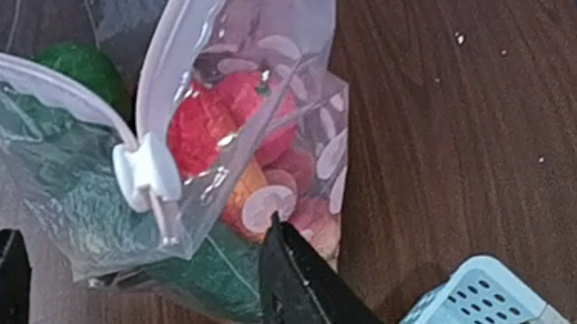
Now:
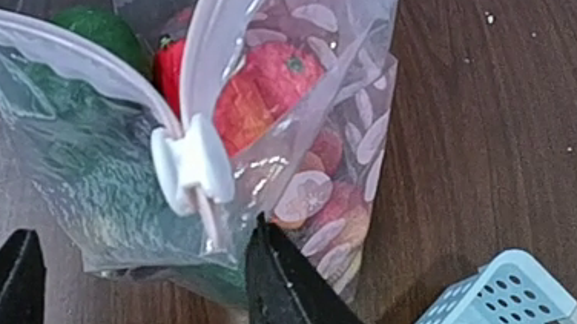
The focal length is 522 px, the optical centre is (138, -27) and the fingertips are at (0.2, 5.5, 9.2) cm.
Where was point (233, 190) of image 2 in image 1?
[180, 192]
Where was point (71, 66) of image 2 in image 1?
[53, 97]
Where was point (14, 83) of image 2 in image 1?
[7, 112]
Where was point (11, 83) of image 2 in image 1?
[4, 112]
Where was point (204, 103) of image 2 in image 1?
[156, 124]
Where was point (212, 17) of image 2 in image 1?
[163, 54]
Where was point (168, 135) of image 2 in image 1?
[126, 149]
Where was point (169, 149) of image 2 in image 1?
[127, 160]
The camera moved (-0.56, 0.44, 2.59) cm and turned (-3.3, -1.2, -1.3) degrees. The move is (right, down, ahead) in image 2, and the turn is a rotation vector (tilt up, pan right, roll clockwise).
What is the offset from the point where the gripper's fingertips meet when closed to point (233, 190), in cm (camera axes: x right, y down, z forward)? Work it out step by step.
Same point in image 1: (180, 192)
Lens distortion: large, but it has little effect on this depth
Corrected for the turn = (180, 192) rotated by (3.3, 1.2, 1.3) degrees = (185, 159)
Parallax in x = 185 - 233 = -48 px
Pixels from centre = 185 - 138 = 47 px
Depth = (focal length · move right - pixels from centre · move ahead) / parallax = (522 · (-0.56) - 47 · 2.59) / (-48) = (-292.32 - 121.73) / (-48) = -414.05 / (-48) = 8.6 cm
Right of the camera ≈ 1.7 cm
Down from the camera ≈ 3.8 cm
Offset = (right, down, depth) - fingertips = (1.7, 3.8, 8.6) - (0.2, 5.5, 9.2) = (1.5, -1.7, -0.6) cm
Would the fingertips close on that exact spot? maybe
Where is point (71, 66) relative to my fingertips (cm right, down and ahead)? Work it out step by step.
Same point in image 1: (53, 97)
Lens distortion: small
Corrected for the turn = (53, 97) rotated by (3.3, 1.2, 1.3) degrees = (63, 63)
Parallax in x = 63 - 71 = -8 px, too small to triangulate
Depth ≈ 10.8 cm
Right of the camera = (x - centre x) · depth / focal length = (71 - 138) · 10.8 / 522 = -1.4 cm
Down from the camera = (y - centre y) · depth / focal length = (66 - (-27)) · 10.8 / 522 = 1.9 cm
Offset = (right, down, depth) - fingertips = (-1.4, 1.9, 10.8) - (0.2, 5.5, 9.2) = (-1.6, -3.6, 1.6) cm
Would the fingertips close on that exact spot? no
